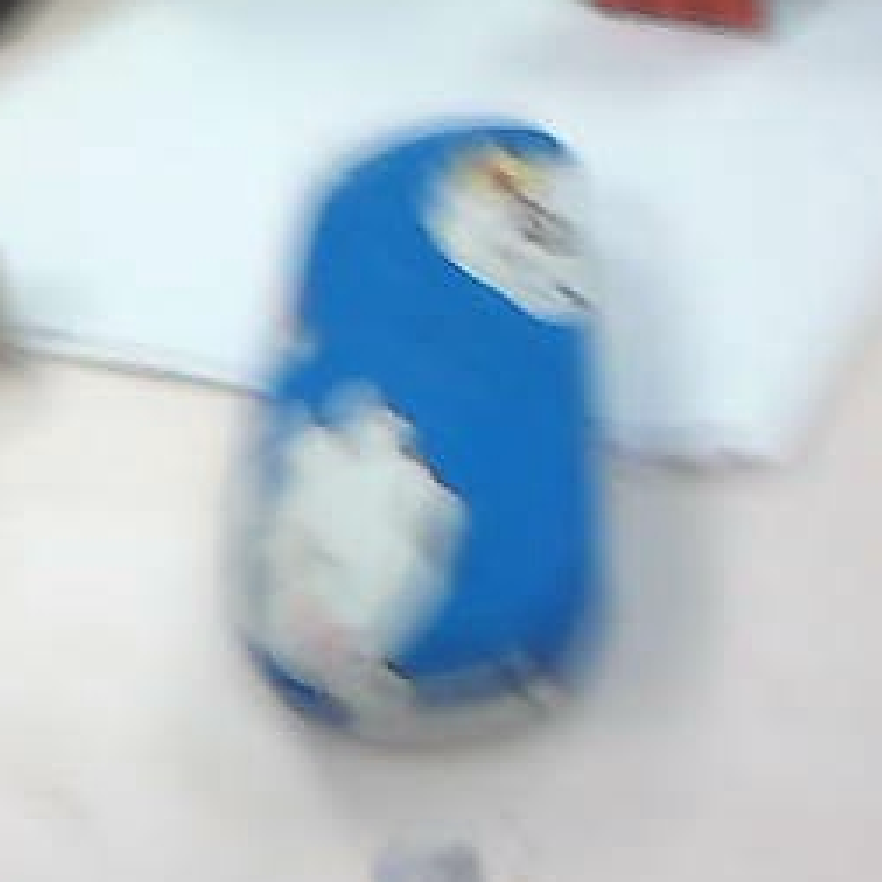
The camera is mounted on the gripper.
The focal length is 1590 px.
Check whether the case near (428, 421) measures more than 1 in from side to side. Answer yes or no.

yes

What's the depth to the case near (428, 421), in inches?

Maybe 10.7 in.

